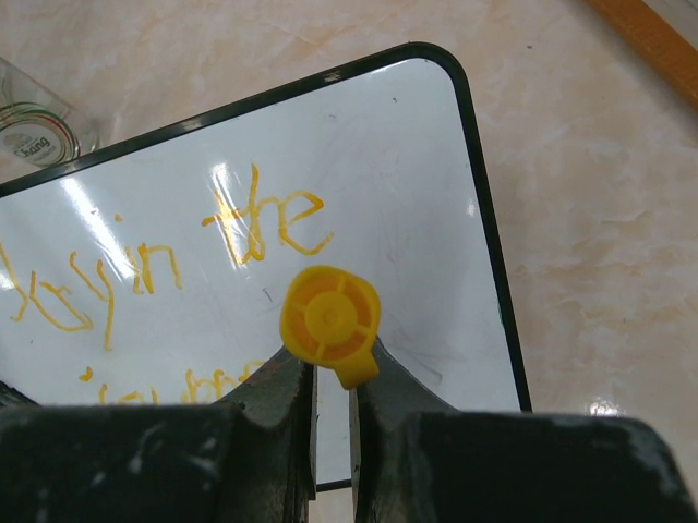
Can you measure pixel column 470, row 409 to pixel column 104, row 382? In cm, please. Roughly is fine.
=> 20
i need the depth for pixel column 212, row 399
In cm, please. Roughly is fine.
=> 23
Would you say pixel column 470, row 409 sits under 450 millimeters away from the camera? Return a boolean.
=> True
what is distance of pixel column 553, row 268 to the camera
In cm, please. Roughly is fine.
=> 26
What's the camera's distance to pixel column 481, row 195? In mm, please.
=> 177
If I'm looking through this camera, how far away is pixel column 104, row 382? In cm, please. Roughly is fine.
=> 23
